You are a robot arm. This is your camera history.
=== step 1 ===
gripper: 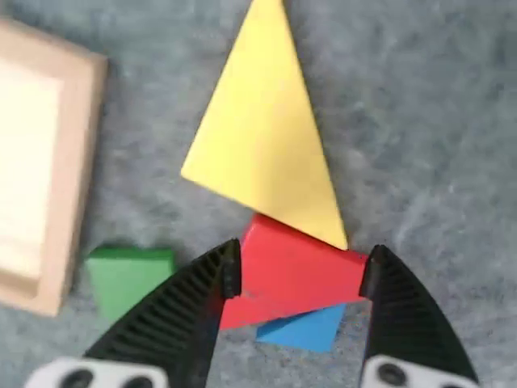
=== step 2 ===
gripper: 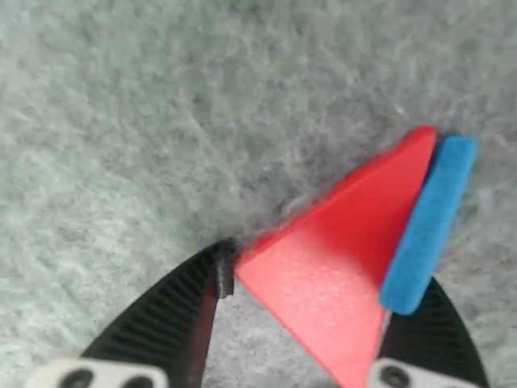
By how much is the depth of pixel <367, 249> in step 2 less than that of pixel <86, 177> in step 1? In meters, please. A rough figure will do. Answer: 0.03
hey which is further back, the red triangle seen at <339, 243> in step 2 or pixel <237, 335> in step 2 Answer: pixel <237, 335> in step 2
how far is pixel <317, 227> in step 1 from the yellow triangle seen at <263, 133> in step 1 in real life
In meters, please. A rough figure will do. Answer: 0.04
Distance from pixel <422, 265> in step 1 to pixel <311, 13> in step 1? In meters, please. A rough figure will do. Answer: 0.12
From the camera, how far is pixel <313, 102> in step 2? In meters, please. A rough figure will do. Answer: 0.10
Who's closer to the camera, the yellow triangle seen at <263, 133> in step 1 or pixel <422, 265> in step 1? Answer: yellow triangle seen at <263, 133> in step 1
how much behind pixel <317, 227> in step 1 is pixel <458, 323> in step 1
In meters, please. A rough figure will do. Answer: 0.03
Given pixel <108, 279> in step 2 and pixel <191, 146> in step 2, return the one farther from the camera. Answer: pixel <108, 279> in step 2
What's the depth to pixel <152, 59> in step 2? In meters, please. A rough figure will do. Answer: 0.10
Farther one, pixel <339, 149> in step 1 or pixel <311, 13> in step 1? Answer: pixel <339, 149> in step 1
